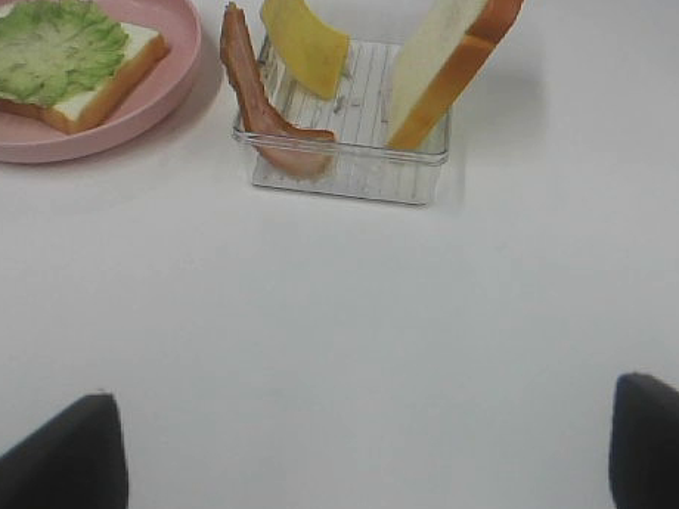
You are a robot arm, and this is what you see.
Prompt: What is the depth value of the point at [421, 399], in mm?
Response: 388 mm.

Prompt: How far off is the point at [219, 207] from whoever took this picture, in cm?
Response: 47.0 cm.

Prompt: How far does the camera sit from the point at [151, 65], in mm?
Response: 544 mm.

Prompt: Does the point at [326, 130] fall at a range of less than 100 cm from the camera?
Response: Yes.

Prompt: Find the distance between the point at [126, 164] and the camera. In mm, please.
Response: 492 mm.

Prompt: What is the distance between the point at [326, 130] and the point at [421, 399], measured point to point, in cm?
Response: 20.8 cm.

